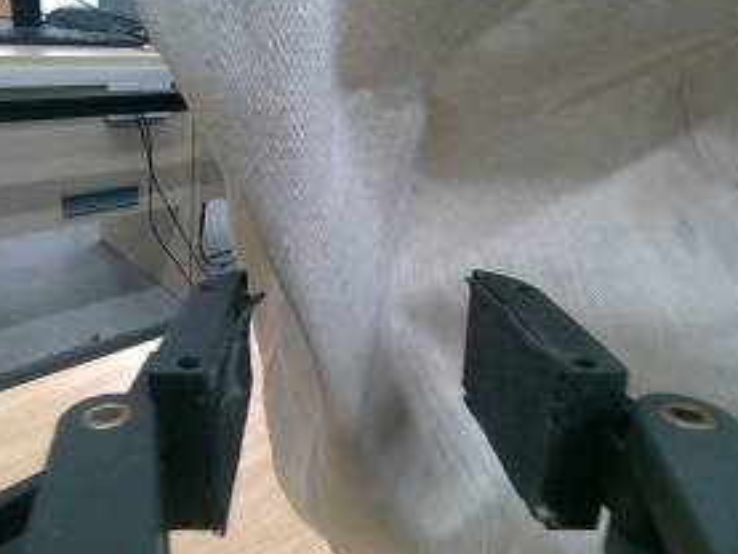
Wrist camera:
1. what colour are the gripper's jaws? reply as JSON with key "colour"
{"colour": "black"}
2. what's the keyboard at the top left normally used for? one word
typing
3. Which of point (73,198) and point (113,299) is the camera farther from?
point (113,299)
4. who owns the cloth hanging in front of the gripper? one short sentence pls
I can't tell who owns the cloth from the photo.
